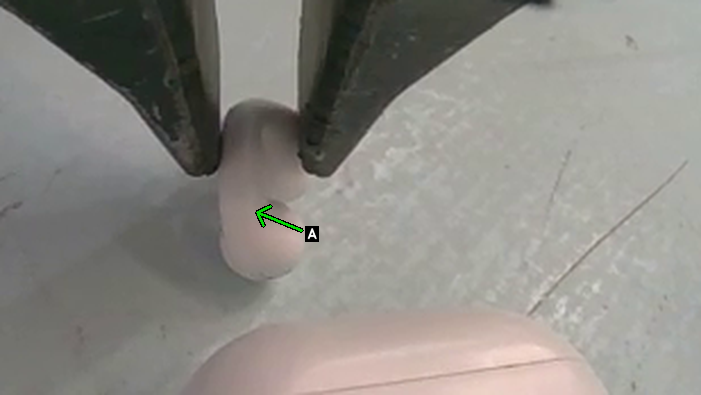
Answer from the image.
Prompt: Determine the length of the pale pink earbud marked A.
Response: 3 cm

